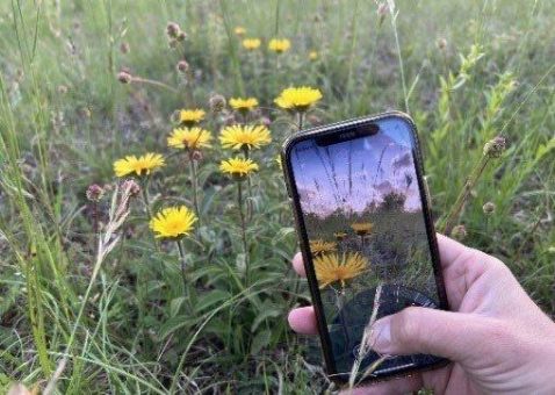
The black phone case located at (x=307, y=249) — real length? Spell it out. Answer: Fifteen centimetres
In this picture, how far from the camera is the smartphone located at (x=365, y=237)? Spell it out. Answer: Fifty-two centimetres
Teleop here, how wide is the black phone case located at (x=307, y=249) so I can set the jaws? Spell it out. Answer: Seven centimetres
